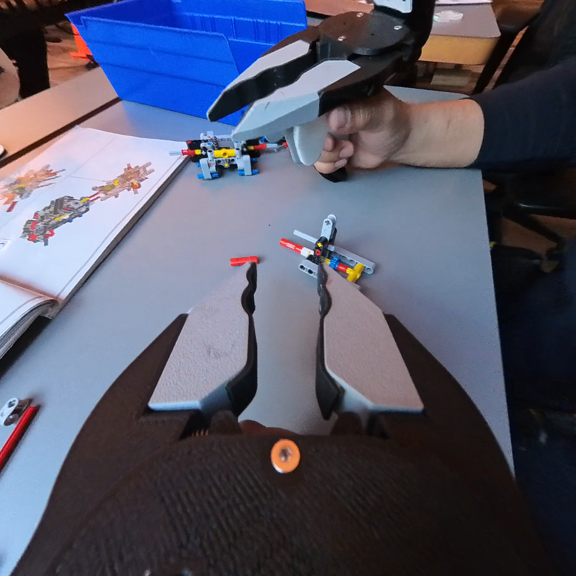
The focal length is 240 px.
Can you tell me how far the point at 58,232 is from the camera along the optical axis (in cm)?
23.8

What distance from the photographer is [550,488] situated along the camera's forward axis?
142 mm

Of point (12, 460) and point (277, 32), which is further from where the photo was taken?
point (277, 32)

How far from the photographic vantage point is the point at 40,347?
0.592 feet

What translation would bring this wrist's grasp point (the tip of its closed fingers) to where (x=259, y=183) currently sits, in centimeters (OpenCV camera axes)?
(-3.3, -11.0, 13.5)

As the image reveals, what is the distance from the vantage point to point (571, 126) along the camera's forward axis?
242 millimetres

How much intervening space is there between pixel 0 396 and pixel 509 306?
0.41 meters

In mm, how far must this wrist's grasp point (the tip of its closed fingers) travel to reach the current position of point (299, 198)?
146

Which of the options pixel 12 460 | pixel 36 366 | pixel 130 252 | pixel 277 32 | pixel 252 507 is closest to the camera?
pixel 252 507

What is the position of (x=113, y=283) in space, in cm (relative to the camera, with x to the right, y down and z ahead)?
(-15.3, -0.4, 21.2)

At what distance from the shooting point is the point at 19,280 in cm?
20.8

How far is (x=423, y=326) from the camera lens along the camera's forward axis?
184mm

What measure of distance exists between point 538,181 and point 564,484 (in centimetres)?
33.5

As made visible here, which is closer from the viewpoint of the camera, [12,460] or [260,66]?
[12,460]

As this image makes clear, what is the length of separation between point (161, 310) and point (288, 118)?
172 millimetres

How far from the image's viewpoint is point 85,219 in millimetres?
249

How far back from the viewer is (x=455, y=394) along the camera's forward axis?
66mm

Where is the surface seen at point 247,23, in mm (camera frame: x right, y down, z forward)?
(-71, -458, 419)

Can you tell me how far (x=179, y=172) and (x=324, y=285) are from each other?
0.937 feet

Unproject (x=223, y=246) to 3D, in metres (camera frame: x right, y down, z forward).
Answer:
(-0.063, -0.040, 0.233)

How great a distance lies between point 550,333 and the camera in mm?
182

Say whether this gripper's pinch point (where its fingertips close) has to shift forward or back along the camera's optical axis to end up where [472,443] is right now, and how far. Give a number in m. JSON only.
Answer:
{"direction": "back", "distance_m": 0.097}

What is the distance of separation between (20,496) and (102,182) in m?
0.29

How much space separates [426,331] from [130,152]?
40.5cm

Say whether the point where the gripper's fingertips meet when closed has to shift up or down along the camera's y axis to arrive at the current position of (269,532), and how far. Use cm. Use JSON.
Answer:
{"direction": "down", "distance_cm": 5.6}

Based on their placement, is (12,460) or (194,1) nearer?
(12,460)

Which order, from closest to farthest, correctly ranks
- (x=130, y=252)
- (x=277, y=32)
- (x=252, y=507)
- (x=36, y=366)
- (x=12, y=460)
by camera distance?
(x=252, y=507), (x=12, y=460), (x=36, y=366), (x=130, y=252), (x=277, y=32)
